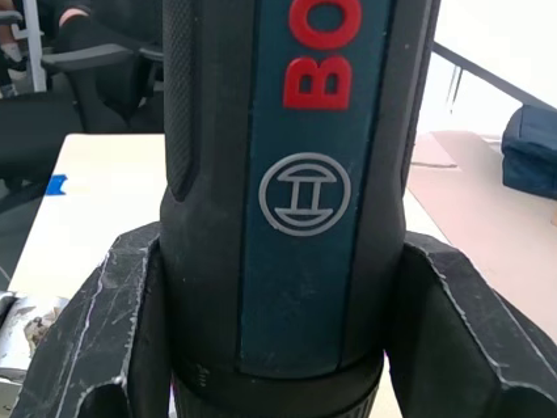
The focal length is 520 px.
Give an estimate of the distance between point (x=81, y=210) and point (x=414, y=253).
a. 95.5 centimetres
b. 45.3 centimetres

b

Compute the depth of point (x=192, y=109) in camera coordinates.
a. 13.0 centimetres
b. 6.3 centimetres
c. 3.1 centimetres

b

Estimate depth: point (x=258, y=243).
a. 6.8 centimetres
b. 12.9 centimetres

a

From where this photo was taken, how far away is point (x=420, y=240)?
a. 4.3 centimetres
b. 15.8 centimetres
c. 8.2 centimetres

c

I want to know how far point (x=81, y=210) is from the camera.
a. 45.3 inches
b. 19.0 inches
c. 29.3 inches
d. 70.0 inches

b

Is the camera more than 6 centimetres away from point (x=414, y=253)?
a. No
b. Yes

b

